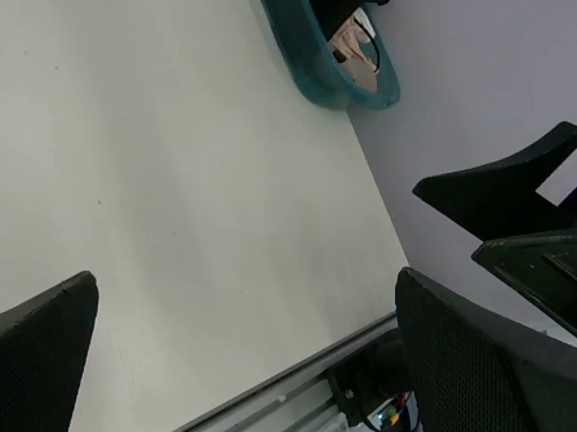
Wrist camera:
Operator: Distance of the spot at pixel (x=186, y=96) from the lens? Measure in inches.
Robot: 23.2 inches
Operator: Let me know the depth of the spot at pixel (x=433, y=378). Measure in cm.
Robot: 12.1 centimetres
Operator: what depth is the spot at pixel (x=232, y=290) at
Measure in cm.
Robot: 53.2 centimetres
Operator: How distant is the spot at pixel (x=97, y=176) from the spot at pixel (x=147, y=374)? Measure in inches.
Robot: 7.2 inches
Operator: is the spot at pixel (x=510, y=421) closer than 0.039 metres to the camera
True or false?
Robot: false
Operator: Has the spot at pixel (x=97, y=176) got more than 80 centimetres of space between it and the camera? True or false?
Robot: false
